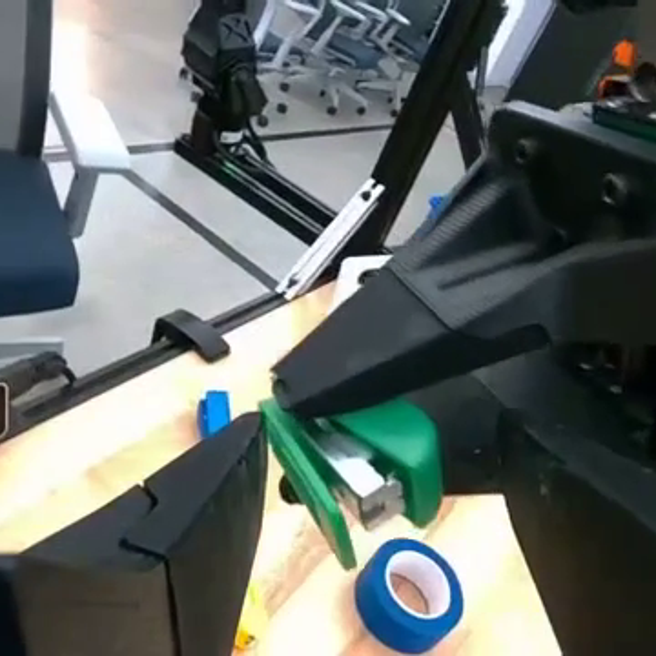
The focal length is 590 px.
Is the blue roll seen at 407,629 on the gripper's right or left side?
right
How far does the blue roll seen at 407,629 lie from the point of view of this shot? (Unit: centimeters) Number only.
32.7
